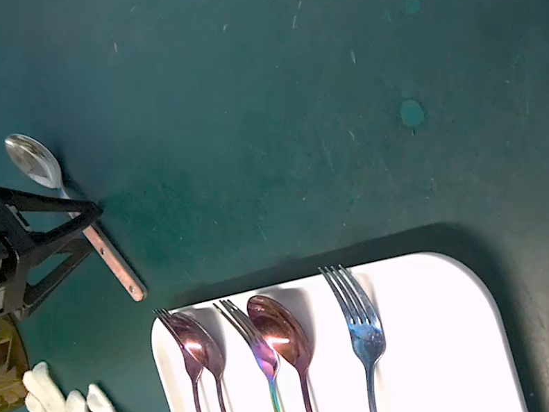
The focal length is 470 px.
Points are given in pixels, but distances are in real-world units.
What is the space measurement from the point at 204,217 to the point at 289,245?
84 millimetres

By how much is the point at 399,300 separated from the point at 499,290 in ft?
0.18

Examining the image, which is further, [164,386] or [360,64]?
[164,386]

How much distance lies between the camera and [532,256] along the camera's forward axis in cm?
18.8

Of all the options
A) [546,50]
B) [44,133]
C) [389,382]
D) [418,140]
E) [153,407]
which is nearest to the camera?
[546,50]

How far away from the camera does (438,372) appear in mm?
227

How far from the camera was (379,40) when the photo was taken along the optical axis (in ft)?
0.76

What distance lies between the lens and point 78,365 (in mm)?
561

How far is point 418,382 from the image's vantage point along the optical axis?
9.34 inches

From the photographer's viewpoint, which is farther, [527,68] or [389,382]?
[389,382]

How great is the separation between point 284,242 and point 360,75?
10.9 cm

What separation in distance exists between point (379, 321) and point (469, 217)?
0.08m

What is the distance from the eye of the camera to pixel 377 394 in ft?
0.85

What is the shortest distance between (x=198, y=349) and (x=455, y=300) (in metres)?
0.22

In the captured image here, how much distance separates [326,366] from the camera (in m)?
0.29

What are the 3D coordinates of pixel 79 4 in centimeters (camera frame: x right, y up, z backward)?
(-15.0, 14.9, -43.6)

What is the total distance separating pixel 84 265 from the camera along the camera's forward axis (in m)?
0.51

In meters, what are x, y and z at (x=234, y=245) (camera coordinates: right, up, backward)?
(-0.025, -0.026, -0.338)

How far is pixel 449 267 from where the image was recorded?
211mm

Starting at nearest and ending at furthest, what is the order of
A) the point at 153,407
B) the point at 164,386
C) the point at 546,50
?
the point at 546,50 → the point at 164,386 → the point at 153,407

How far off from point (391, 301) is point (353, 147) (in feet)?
0.27

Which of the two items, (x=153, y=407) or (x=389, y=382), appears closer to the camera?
(x=389, y=382)

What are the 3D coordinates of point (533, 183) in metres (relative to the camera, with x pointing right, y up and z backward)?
(0.112, 0.010, -0.184)
